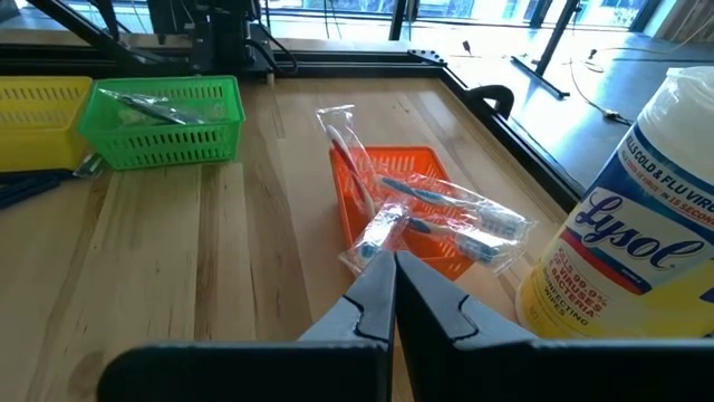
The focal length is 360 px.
Input: Checking: how far is the spot at <500, 195> from my camera right now?
Output: 0.442 m.
Input: Between the spot at <623, 336> and the spot at <474, 147>, how far is it?
Output: 0.330 m.
Input: The spot at <672, 78> vs the spot at <623, 336>, which is nearer the lens?
Output: The spot at <672, 78>.
Input: Looking from the camera, how much further away is the spot at <474, 147> than the spot at <219, 308>?
Output: 0.231 m.
